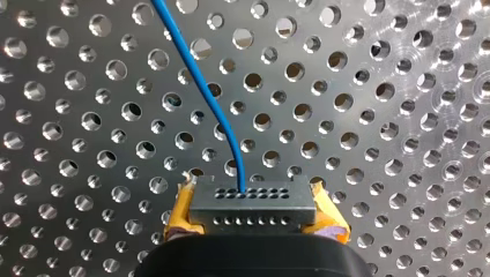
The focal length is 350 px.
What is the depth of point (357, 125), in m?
0.173
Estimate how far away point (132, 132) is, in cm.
17.1
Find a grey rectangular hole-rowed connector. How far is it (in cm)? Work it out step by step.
Pixel: (271, 210)
Endpoints: (191, 205), (314, 204)
Size in pixels = √((314 − 191)² + (205 − 204)²) = 123 px
True size ≈ 3.9 cm
Depth = focal length × true size / size in pixels = 350 × 3.9 / 123 = 11.1 cm
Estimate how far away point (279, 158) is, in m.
0.179
